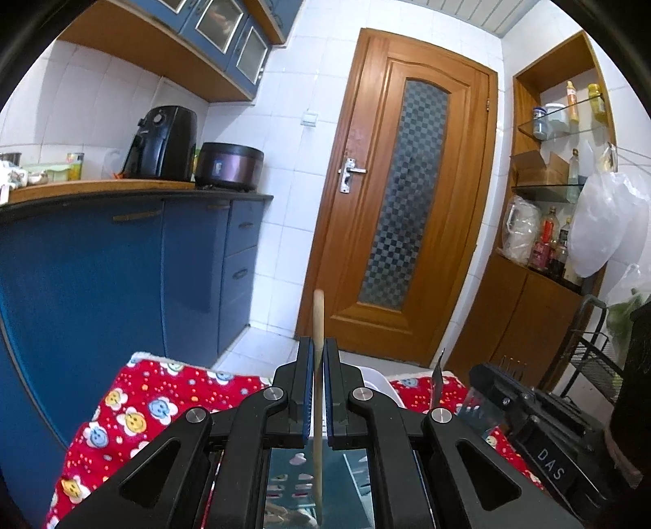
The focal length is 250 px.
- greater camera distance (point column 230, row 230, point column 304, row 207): point column 304, row 207
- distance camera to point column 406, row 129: 106.3 centimeters
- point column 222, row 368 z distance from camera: 108.4 centimeters
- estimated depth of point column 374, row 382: 27.9 centimeters
